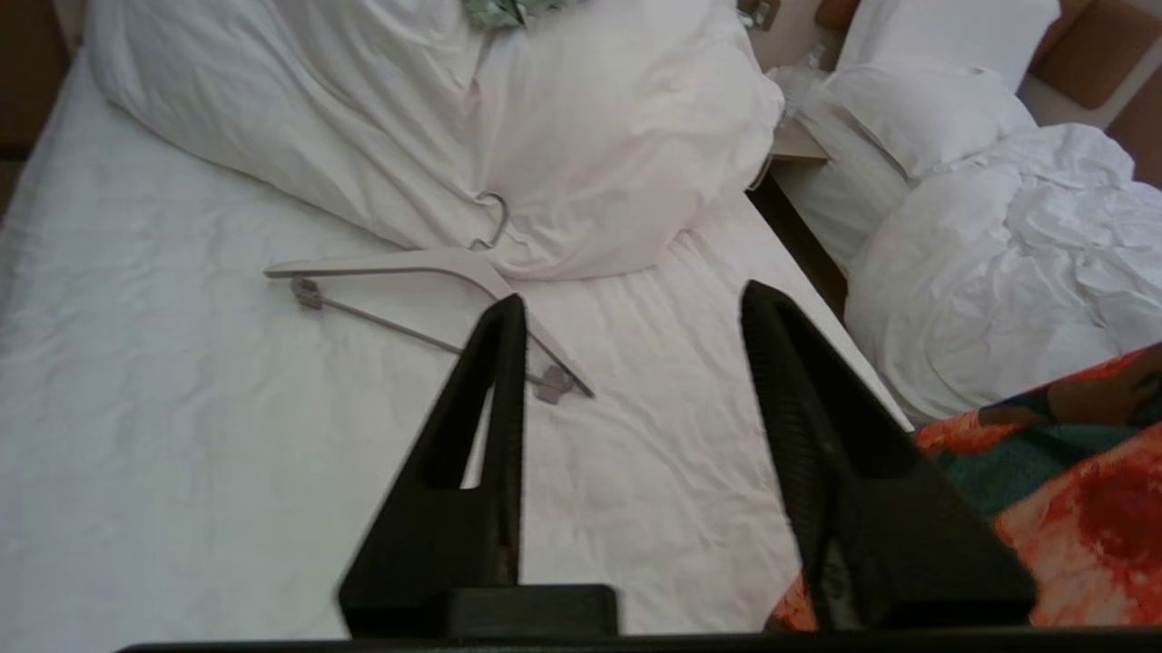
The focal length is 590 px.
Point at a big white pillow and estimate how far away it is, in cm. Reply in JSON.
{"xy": [508, 127], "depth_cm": 78.2}
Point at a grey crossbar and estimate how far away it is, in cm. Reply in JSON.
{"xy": [390, 326], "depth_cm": 75.5}
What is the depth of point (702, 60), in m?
0.958
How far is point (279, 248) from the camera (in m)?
0.784
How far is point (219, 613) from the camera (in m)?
0.497
